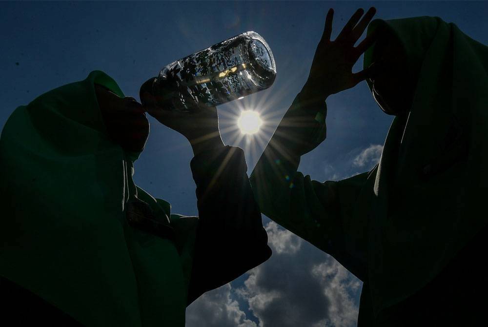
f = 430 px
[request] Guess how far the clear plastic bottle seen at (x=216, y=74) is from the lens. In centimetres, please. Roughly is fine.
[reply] 72 centimetres from the camera.
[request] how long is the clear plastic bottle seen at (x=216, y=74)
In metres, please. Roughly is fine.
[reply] Around 0.23 metres long.
